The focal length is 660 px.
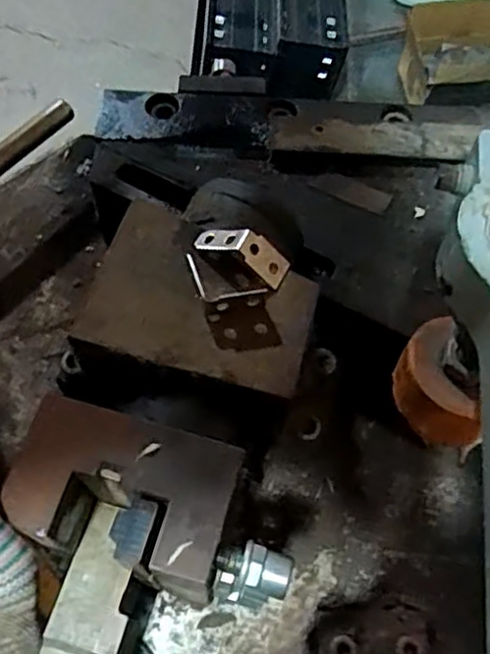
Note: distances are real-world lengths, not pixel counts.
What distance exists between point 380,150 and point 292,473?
0.204 metres

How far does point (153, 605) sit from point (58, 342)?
157mm

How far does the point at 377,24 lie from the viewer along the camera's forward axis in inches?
29.49

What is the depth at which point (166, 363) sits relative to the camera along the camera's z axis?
300mm

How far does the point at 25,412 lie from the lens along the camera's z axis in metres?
0.385

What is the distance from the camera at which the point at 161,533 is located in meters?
0.238

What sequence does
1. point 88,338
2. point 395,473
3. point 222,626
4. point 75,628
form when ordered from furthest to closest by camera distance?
point 395,473
point 222,626
point 88,338
point 75,628

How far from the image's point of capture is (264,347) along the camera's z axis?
30.6cm

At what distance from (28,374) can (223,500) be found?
7.69 inches

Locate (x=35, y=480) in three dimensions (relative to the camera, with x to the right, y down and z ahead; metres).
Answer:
(-0.075, 0.054, 0.245)

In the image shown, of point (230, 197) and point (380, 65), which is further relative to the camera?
point (380, 65)

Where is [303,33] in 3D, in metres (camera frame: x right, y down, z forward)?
(0.056, -0.278, 0.606)

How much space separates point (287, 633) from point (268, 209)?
21.4cm

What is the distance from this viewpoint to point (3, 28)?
76.37 inches

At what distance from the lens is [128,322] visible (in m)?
0.309

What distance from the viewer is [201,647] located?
0.339 metres

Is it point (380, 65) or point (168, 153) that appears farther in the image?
point (380, 65)

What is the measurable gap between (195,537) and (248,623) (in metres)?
0.129

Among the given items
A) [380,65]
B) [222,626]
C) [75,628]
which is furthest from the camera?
[380,65]

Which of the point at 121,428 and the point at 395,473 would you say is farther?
the point at 395,473

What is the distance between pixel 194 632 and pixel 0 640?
0.318 ft

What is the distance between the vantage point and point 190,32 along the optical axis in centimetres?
175.7

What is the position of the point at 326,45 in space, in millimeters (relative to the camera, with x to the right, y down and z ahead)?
(78, -270, 614)
